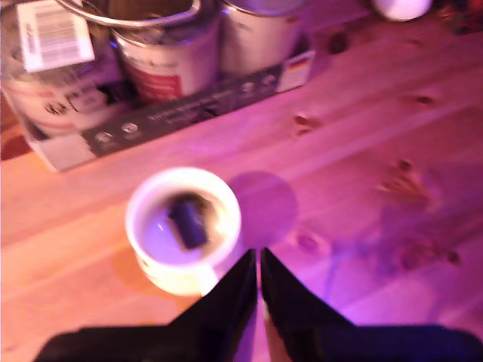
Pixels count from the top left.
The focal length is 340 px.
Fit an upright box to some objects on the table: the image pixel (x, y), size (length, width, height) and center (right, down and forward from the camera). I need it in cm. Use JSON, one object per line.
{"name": "white round object", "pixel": [92, 98], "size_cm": [9.2, 2.4, 11.3], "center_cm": [-14.7, -5.8, 32.1]}
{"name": "cardboard tray", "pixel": [60, 153], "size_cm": [30.1, 2.9, 5.5], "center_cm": [-5.9, -8.1, 37.1]}

